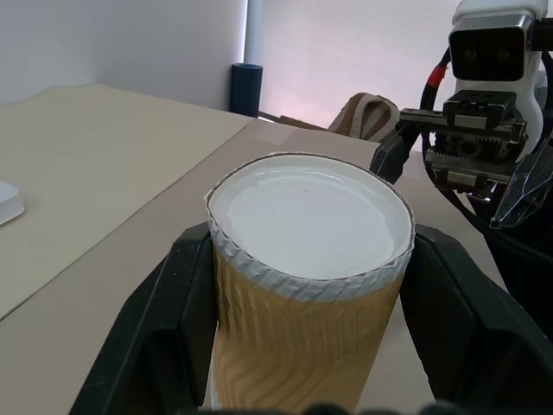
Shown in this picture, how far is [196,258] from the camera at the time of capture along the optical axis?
0.074 m

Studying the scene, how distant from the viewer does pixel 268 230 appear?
0.265ft

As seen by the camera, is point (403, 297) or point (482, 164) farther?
point (482, 164)

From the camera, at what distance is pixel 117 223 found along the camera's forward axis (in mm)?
345

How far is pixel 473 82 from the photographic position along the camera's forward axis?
0.730ft

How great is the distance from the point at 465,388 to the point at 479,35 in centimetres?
20.9

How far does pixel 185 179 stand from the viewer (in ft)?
1.447

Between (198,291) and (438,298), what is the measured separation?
0.049m

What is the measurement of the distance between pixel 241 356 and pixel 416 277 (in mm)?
46

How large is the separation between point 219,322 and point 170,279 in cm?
2.3

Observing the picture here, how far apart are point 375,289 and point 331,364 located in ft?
0.068

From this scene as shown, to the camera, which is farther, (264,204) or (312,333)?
(264,204)

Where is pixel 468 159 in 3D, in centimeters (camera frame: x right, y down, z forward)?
(12.7, -3.3, 22.7)

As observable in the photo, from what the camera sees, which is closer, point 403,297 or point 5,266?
point 403,297

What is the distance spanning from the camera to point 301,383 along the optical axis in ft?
0.253

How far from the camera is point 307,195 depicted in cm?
9.8

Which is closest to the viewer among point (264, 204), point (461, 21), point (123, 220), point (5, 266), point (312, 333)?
point (312, 333)

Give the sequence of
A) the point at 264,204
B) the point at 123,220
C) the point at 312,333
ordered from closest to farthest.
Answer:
the point at 312,333 < the point at 264,204 < the point at 123,220

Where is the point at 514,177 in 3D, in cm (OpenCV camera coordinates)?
(11.5, -1.5, 16.4)

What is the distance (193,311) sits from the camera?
0.062 m

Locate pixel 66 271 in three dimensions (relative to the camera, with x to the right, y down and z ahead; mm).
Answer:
(-176, 52, 281)

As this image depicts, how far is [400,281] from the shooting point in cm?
7.9

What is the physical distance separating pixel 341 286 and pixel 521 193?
12.8 cm
